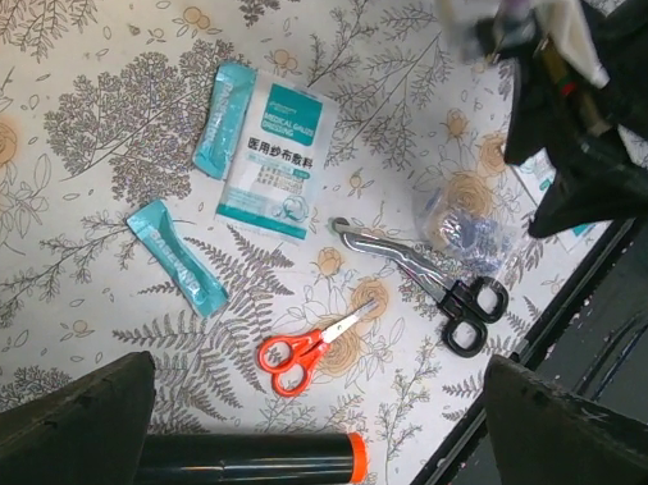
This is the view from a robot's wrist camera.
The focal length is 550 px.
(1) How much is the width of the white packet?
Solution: ~5.4 cm.
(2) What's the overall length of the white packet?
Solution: ~9.7 cm.
